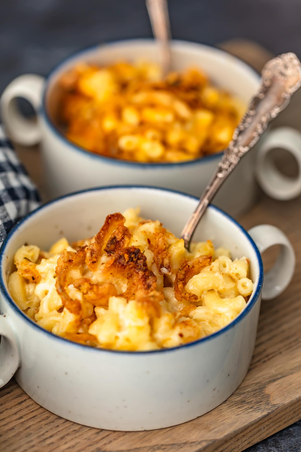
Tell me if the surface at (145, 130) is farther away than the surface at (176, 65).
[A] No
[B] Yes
[A] No
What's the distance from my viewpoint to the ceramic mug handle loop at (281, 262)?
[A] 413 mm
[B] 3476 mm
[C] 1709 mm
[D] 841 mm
[A] 413 mm
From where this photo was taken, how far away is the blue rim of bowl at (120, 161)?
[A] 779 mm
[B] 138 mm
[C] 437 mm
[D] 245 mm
[C] 437 mm
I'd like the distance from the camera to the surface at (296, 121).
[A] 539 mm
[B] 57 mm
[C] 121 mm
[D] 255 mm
[A] 539 mm
